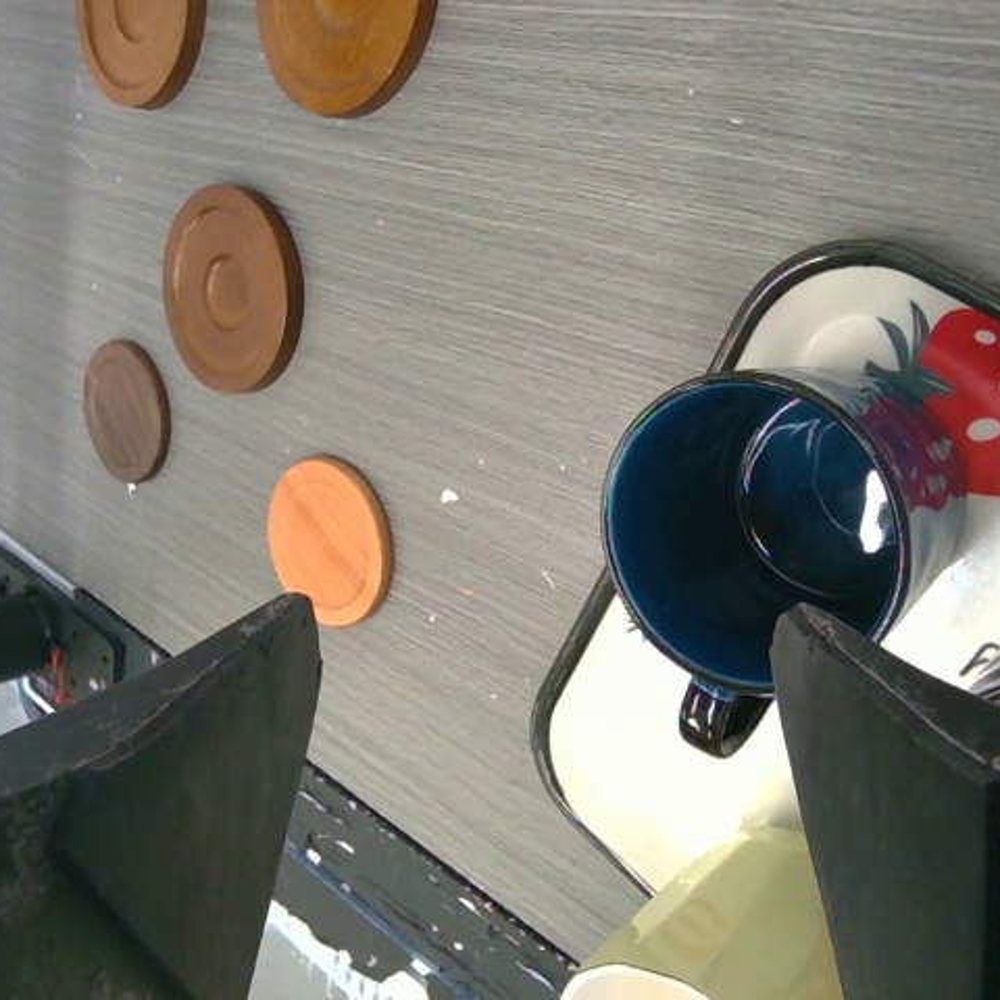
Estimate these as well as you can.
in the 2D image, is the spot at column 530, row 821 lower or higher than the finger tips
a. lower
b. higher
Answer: a. lower
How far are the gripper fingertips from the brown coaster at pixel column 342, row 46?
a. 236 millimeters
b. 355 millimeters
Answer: b. 355 millimeters
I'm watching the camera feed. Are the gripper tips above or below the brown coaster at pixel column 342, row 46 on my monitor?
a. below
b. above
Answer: a. below
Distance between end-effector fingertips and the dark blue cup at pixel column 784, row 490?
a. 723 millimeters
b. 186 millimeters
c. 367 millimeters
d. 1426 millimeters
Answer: b. 186 millimeters
